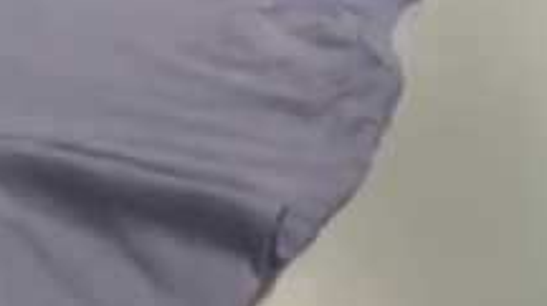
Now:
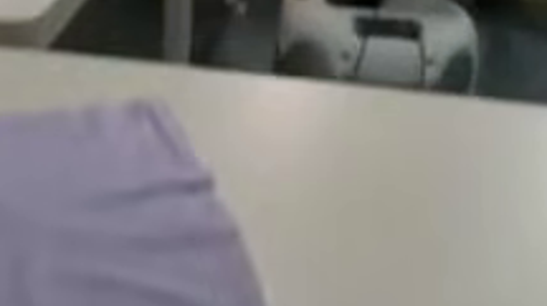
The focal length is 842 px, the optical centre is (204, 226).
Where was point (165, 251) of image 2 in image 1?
[299, 8]
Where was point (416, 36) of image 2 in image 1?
out of view
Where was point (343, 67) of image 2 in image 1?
out of view
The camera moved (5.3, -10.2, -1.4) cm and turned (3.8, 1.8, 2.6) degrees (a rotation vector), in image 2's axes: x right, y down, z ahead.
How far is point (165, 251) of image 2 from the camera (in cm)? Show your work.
Match in image 1: (299, 8)
Lens distortion: small
With the camera's turn undone = (299, 8) rotated by (-3.8, -1.8, -2.6) degrees = (263, 64)
Shift in y = 64 - 251 = -187 px
Pixels from centre = 64 - 226 = -162 px
Depth = (focal length * move down - pixels from centre * move ahead) / shift = (842 * (-10.2) - (-162) * (-1.4)) / (-187) = (-8588.4 - 226.8) / (-187) = -8815.2 / (-187) = 47.1 cm
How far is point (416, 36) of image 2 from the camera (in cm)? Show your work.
Match in image 1: out of view, so can't triangulate
Estimated depth ~ 222.3 cm
